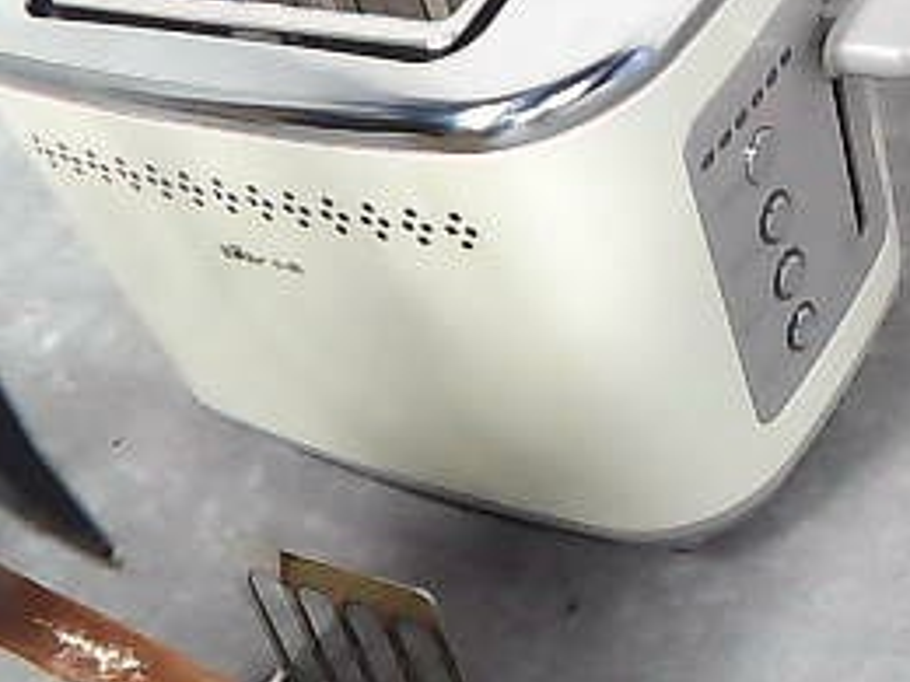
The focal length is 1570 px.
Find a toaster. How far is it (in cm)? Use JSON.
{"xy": [463, 124], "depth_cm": 35.7}
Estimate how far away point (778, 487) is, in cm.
48.6
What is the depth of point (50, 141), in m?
0.462
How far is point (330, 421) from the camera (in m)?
0.514
